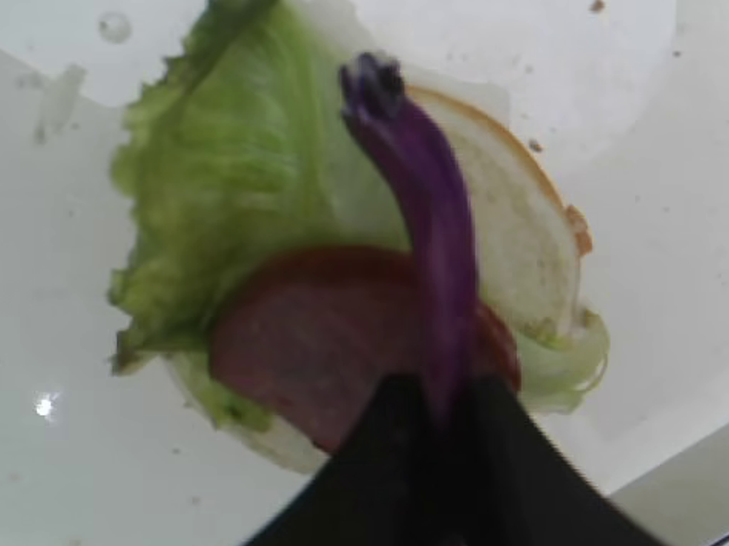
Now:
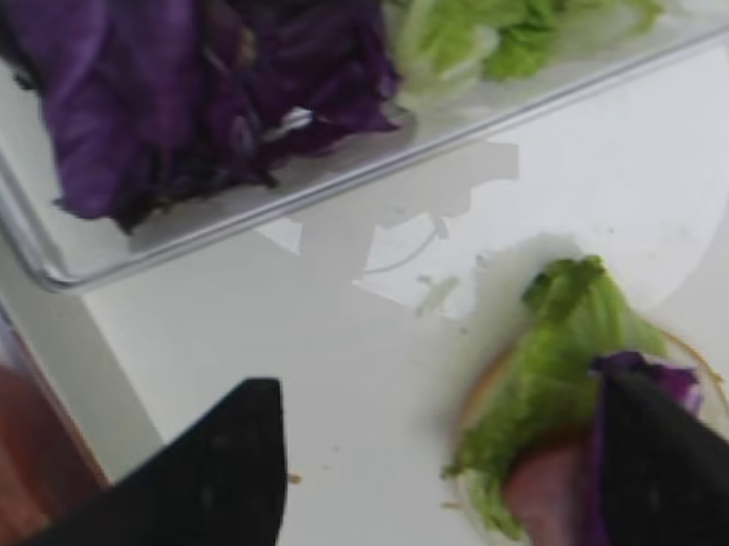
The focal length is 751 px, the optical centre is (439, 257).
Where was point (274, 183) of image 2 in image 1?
out of view
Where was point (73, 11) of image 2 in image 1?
out of view
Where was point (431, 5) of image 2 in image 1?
out of view
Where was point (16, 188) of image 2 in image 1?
out of view
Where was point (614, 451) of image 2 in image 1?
on the gripper
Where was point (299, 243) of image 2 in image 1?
out of view
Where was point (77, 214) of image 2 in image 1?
out of view
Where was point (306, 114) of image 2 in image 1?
out of view
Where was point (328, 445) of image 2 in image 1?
out of view
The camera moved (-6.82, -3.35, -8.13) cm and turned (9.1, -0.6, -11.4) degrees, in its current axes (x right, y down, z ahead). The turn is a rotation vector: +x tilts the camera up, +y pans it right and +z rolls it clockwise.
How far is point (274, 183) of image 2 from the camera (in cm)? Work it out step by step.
Same point in image 1: out of view, so can't triangulate
Depth: about 18.6 cm
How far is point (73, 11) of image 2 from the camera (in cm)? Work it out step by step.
Same point in image 1: out of view, so can't triangulate
Depth: about 17.7 cm
